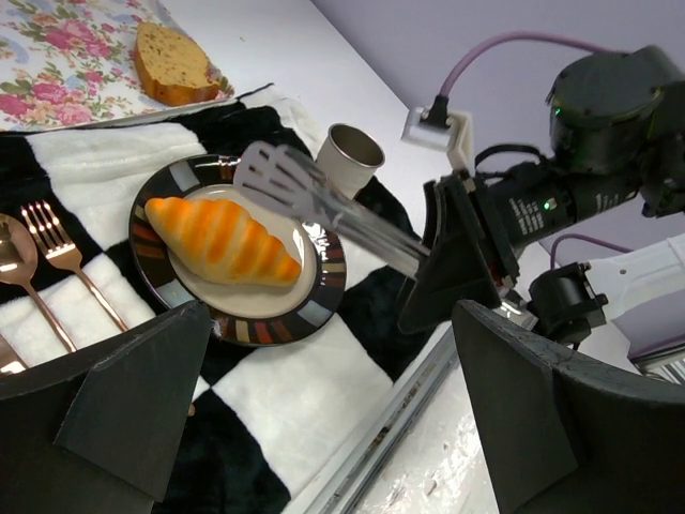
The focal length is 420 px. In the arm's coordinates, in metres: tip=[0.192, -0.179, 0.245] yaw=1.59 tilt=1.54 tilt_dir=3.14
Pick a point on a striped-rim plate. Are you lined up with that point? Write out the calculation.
Striped-rim plate: pixel (268, 327)
Spot straight below the gripper: (181, 447)
Gap right in the picture ≈ 0.053 m
Gap up in the picture ≈ 0.111 m
Picture right, in the arm's axes = (cos(yaw), sin(yaw)) = (cos(1.59), sin(1.59)) = (-0.019, 1.000)
Picture up, in the arm's axes = (-sin(yaw), cos(yaw)) = (-1.000, -0.019)
Move = gap right × picture right + gap up × picture up = 0.053 × (-0.019, 1.000) + 0.111 × (-1.000, -0.019) = (-0.112, 0.051) m
Target = tip + move = (0.192, -0.179) + (-0.112, 0.051) = (0.080, -0.128) m
Length of the move = √((-0.112)² + 0.051²) = 0.123 m
Lined up (within 0.02 m)? 0.123 ≥ 0.02, so no
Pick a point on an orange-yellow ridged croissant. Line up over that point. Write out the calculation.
Orange-yellow ridged croissant: pixel (223, 240)
Spot straight below the gripper: (181, 447)
Gap right in the picture ≈ -0.011 m (as if seen from straight overhead; perspective puts the point's pixel right of the landing spot)
Gap up in the picture ≈ 0.161 m
Picture right, in the arm's axes = (cos(yaw), sin(yaw)) = (cos(1.59), sin(1.59)) = (-0.019, 1.000)
Picture up, in the arm's axes = (-sin(yaw), cos(yaw)) = (-1.000, -0.019)
Move = gap right × picture right + gap up × picture up = -0.011 × (-0.019, 1.000) + 0.161 × (-1.000, -0.019) = (-0.161, -0.014) m
Target = tip + move = (0.192, -0.179) + (-0.161, -0.014) = (0.031, -0.193) m
Length of the move = √((-0.161)² + (-0.014)²) = 0.162 m
Already lined up (within 0.02 m)? 0.162 ≥ 0.02, so no
